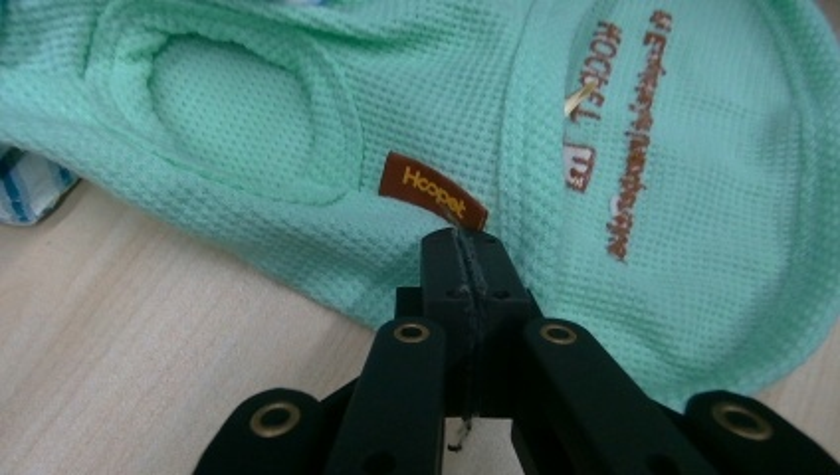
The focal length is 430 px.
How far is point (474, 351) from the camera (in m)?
0.076
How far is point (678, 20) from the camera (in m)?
0.141
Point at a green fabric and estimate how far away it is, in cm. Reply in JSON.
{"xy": [228, 107], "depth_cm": 10.6}
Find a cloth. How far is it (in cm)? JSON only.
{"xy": [36, 181], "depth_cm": 11.5}
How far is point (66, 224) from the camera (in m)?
0.114
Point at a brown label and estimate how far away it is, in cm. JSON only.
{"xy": [413, 183], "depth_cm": 10.0}
